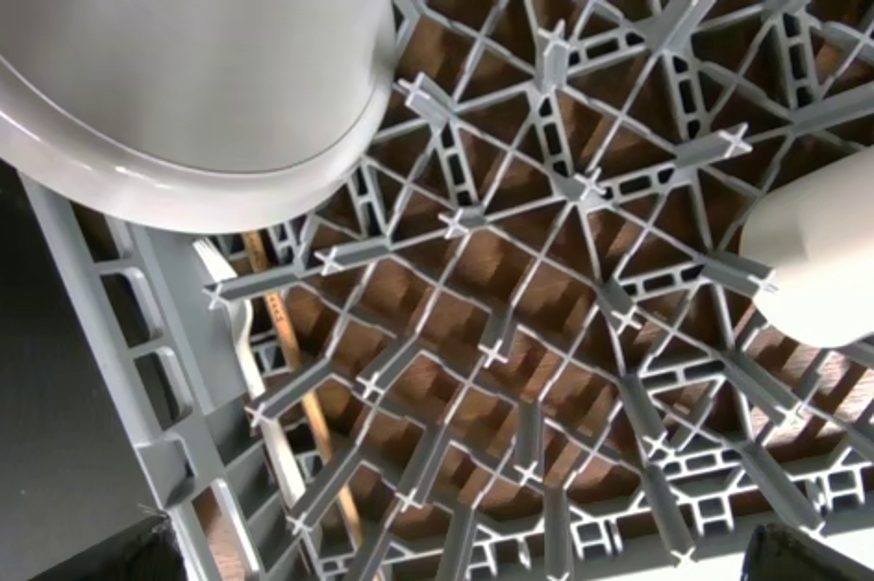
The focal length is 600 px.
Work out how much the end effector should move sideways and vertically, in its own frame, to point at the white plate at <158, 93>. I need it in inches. To center the white plate at <158, 93> on the tool axis, the gripper moves 3.9 in to the left and 2.4 in up.
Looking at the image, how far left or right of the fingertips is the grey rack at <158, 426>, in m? Just about 0.140 m to the left.
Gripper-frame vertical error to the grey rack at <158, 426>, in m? The up/down move of the end effector in its own frame that lines it up with the grey rack at <158, 426> is 0.080 m down.
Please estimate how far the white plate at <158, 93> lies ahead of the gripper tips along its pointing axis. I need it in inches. It's 5.3 in.
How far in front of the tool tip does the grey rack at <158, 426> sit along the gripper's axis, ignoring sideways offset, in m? Looks like 0.156 m.
